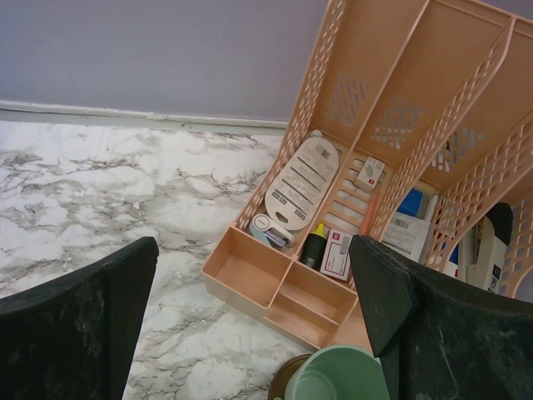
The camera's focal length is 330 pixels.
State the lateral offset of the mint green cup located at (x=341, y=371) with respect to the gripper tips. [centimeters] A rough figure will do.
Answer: Right 8 cm
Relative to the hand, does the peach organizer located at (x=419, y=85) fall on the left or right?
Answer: Right
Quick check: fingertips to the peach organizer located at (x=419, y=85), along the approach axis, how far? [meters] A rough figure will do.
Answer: 0.29 m
